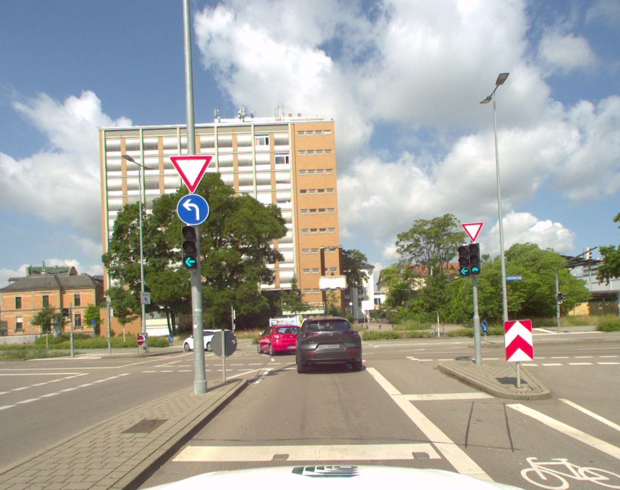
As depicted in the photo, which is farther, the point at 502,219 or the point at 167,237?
the point at 167,237

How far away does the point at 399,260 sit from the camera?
6578cm

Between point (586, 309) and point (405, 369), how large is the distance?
4914 cm

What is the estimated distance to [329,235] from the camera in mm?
75070

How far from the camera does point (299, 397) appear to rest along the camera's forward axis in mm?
7327

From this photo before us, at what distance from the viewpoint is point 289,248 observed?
74.7 m

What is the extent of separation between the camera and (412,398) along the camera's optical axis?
6.99 meters

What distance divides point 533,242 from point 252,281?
30691 mm

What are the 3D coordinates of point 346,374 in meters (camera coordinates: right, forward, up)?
(0.94, 10.08, -3.32)

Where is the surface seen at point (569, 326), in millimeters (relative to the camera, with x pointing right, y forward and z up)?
(23044, 34521, -7126)

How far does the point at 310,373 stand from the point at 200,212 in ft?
16.9

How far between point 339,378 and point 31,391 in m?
7.82

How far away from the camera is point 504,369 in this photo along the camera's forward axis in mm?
9132

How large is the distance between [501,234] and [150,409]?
18.2m

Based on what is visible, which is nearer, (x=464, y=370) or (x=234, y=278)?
(x=464, y=370)

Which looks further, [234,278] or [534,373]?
[234,278]

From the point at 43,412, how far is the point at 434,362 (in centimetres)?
997

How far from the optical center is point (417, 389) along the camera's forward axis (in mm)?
7677

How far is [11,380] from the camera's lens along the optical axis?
12.8 meters

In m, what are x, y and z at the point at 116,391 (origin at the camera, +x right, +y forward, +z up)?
(-4.54, 9.11, -3.36)

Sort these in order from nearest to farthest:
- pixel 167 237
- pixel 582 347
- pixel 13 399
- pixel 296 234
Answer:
pixel 13 399, pixel 582 347, pixel 167 237, pixel 296 234

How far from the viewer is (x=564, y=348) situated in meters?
14.9

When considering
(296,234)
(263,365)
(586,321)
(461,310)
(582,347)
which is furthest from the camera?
(296,234)
